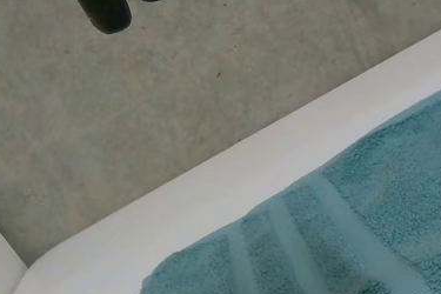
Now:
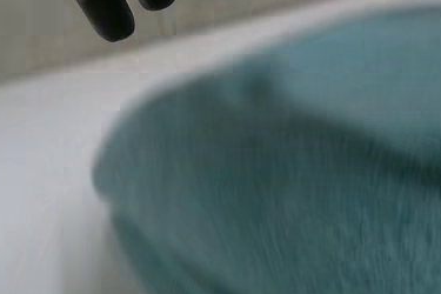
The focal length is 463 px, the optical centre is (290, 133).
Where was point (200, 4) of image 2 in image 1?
[386, 31]
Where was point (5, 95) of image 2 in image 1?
[259, 140]
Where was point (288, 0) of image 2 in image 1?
out of view
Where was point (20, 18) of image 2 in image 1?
[255, 78]
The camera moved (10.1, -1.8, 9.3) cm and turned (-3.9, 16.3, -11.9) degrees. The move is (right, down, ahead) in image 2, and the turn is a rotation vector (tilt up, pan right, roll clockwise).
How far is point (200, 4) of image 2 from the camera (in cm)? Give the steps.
Match in image 1: (386, 31)
Lens distortion: small
With the camera's turn undone = (386, 31) rotated by (3.9, -16.3, 11.9) degrees = (276, 9)
Disparity in x = 276 - 200 = 76 px
Pixels from centre = 276 - 290 = -14 px
Depth = (focal length * move right - pixels from centre * move ahead) / disparity = (463 * 10.1 - (-14) * 9.3) / 76 = (4676.3 - (-130.2)) / 76 = 4806.5 / 76 = 63.2 cm
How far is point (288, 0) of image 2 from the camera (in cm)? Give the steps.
Match in image 1: out of view, so can't triangulate
Depth ≈ 68.3 cm
